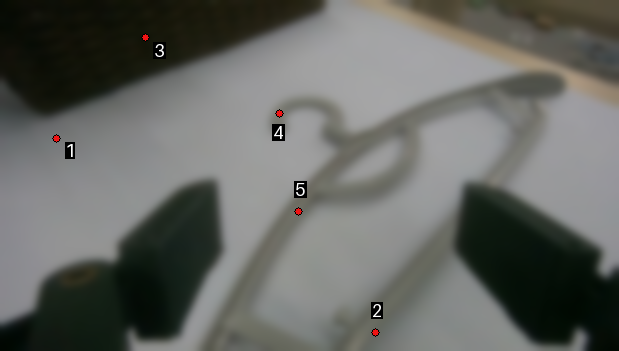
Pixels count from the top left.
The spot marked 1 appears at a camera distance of 10.5 in.
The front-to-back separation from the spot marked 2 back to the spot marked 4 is 4.8 in.
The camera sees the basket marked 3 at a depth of 12.0 in.
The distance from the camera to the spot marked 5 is 8.6 in.
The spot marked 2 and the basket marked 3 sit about 12.7 in from each other.
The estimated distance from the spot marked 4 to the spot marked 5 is 4.4 in.
